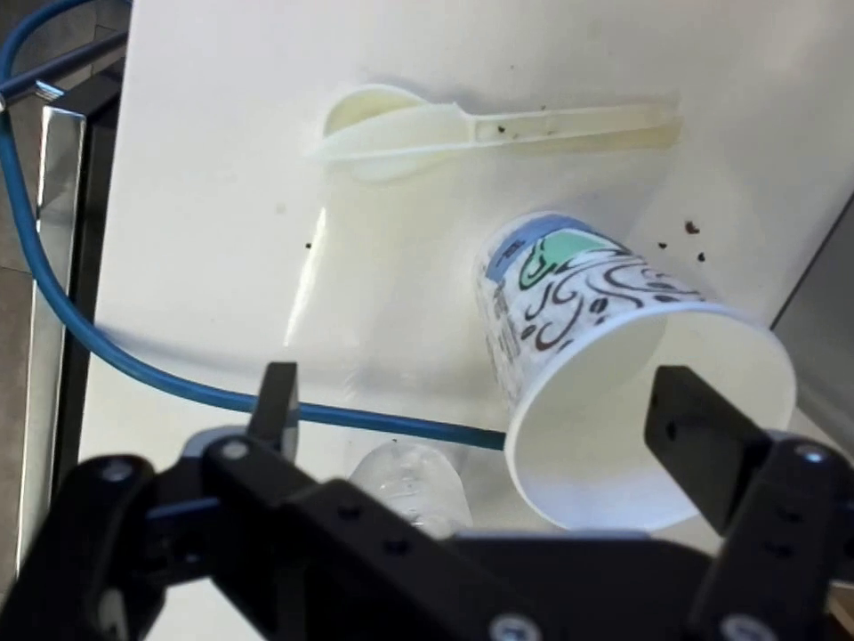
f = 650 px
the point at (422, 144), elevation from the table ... 16mm
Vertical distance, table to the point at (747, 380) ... 112mm
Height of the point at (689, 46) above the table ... 0mm
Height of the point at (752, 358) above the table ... 115mm
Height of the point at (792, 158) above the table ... 0mm
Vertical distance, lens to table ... 266mm
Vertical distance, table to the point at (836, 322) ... 29mm
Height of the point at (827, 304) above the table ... 20mm
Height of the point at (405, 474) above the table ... 21mm
